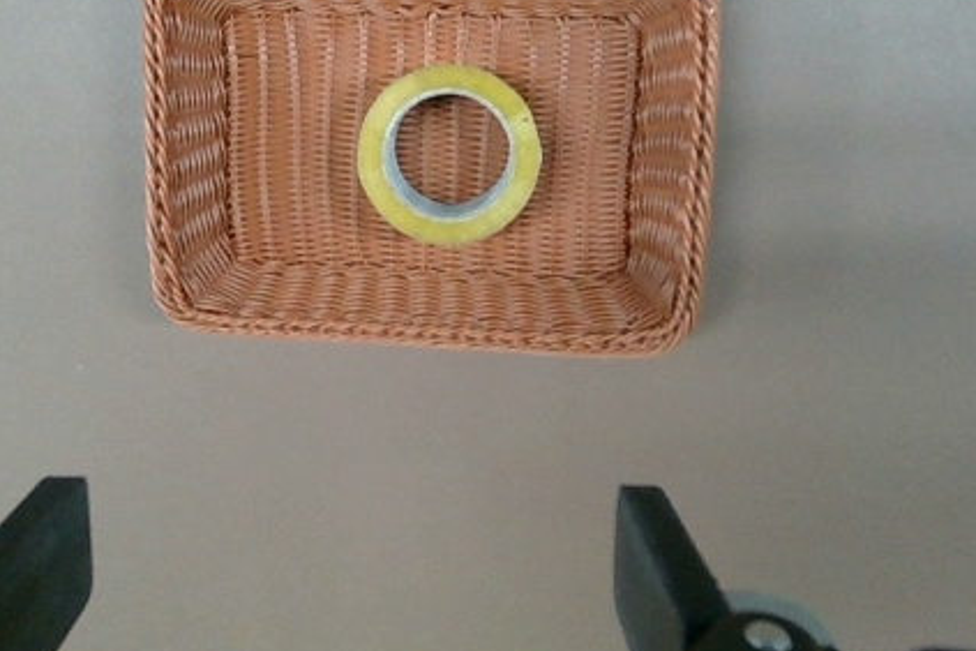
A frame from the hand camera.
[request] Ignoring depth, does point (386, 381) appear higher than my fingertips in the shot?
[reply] Yes.
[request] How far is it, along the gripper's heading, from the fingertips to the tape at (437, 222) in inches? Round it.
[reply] 16 in.
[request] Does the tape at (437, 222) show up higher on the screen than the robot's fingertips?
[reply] Yes.
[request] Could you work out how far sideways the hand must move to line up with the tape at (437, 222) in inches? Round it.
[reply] Right by 1 in.
